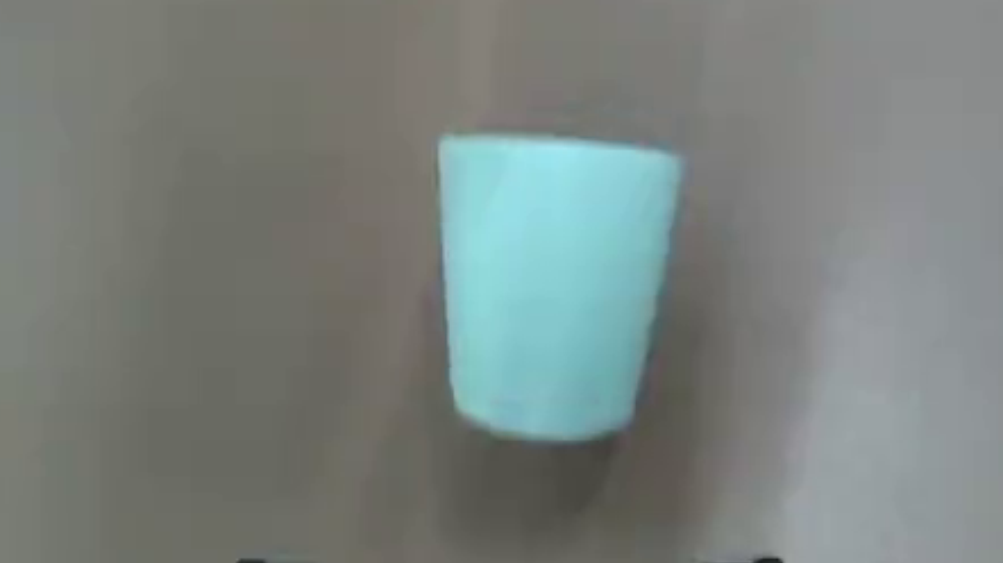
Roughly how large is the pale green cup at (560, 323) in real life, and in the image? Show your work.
Actual size ≈ 8.5 cm
Opposite edges: (560, 139), (560, 441)
Size in pixels = 441 − 139 = 302 px
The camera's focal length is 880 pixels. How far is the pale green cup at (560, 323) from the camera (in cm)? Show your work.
Distance = focal length × actual size ÷ size in pixels = 880 × 8.5 ÷ 302 = 24.8 cm
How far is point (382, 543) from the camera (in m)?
0.31
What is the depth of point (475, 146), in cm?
24.5
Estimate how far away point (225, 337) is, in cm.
32.4
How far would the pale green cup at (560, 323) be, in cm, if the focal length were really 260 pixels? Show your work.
Distance = focal length × actual size ÷ size in pixels = 260 × 8.5 ÷ 302 = 7.3 cm
